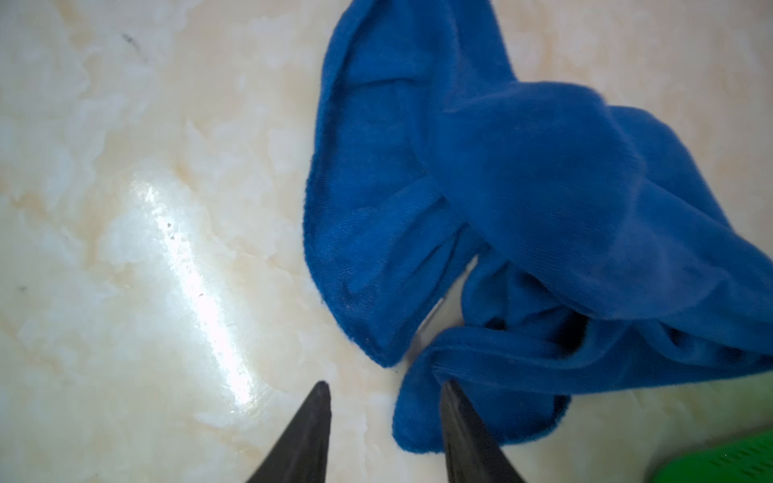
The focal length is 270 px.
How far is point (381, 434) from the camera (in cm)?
15.8
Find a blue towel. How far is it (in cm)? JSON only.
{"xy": [522, 188], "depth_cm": 11.3}
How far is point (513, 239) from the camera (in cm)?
11.5
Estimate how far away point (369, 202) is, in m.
0.15
